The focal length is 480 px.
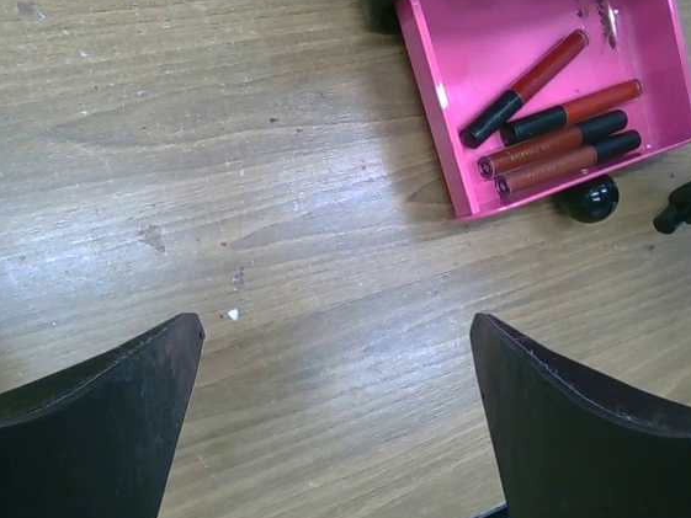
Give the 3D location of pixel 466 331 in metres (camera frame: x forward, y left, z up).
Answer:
(0.273, -0.069, -0.041)

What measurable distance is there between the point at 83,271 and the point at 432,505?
0.707 feet

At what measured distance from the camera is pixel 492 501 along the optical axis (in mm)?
271

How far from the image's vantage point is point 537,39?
28.6 centimetres

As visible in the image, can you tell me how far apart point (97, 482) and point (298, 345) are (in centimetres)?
15.5

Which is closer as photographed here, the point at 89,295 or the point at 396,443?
the point at 89,295

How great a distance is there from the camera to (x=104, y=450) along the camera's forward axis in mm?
94

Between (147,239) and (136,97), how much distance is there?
6.8 centimetres

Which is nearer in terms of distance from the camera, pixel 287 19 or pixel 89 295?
pixel 89 295

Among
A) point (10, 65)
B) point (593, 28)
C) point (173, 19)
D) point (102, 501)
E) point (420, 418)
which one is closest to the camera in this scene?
point (102, 501)

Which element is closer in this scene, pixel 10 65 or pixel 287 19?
pixel 10 65

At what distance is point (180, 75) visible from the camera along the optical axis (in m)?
0.238

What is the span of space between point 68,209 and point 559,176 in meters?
0.257

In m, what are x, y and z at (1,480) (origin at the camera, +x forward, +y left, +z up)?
(0.068, 0.048, -0.031)

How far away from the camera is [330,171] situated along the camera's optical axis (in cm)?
25.6

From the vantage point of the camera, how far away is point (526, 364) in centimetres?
10.2

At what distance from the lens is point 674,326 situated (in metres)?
0.320

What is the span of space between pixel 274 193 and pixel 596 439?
199 millimetres

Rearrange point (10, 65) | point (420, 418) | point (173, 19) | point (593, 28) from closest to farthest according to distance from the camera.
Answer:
point (10, 65) < point (173, 19) < point (420, 418) < point (593, 28)

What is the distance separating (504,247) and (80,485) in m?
0.248

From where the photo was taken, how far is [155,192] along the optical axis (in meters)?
0.231

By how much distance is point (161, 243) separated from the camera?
23.0 cm

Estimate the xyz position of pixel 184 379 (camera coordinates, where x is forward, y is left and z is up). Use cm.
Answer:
(13.7, 4.6, -3.4)
